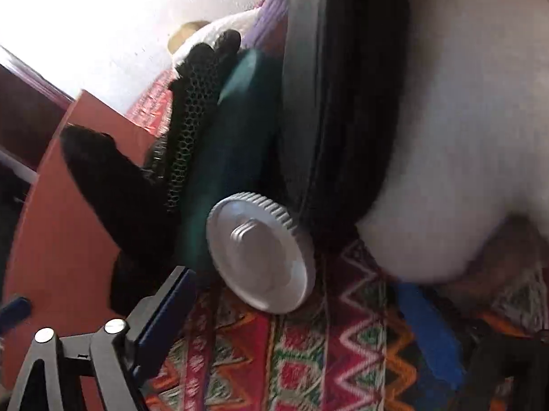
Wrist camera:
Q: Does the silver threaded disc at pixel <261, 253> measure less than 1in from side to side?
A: No.
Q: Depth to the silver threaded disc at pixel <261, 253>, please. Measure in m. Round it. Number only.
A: 0.12
